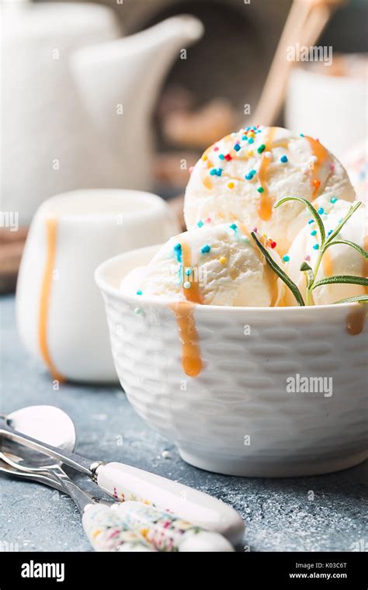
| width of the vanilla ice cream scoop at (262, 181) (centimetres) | 5.6 |
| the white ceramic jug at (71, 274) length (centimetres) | 7.7 |
